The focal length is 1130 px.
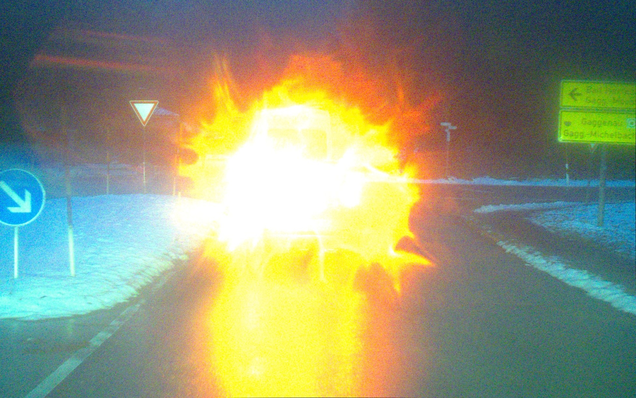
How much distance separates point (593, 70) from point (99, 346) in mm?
17462

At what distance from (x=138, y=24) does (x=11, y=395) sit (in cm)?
2631

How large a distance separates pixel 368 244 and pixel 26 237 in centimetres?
546

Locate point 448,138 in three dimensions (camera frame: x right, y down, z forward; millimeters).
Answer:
(8234, -3494, 70462)

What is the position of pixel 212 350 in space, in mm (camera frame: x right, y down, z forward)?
(-837, 1249, 9194)

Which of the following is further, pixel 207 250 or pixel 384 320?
pixel 207 250

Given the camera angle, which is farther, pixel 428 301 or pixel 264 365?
pixel 428 301

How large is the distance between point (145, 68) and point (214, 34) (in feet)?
7.35

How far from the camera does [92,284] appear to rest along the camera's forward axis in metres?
12.0

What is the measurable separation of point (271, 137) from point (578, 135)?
301 inches

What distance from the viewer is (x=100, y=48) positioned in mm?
32626

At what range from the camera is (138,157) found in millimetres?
32975

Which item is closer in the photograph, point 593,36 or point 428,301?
point 428,301

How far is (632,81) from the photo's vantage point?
24.2 m

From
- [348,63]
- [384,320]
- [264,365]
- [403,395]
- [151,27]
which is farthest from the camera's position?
[348,63]

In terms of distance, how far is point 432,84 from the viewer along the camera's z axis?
6823 cm

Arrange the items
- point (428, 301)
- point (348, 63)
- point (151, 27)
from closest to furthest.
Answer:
point (428, 301), point (151, 27), point (348, 63)

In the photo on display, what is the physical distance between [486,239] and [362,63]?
164 ft

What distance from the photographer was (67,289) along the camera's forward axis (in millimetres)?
11576

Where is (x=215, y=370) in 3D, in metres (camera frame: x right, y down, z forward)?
(-0.74, 1.28, 8.34)

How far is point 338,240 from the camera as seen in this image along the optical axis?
15.7 meters

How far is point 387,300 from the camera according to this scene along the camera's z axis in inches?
505

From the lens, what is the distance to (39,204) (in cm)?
1182
